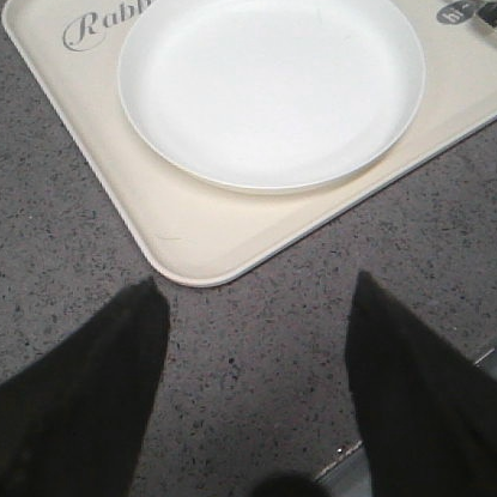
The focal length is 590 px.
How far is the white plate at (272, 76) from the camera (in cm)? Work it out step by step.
Real size ≈ 18.1 cm
Opposite edges: (119, 77), (423, 77)
Apparent size = 423 − 119 = 304 px
Distance = focal length × real size ÷ apparent size = 590 × 18.1 ÷ 304 = 35.1 cm
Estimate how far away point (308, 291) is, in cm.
29.4
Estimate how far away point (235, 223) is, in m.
0.316
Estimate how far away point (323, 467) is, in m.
0.251
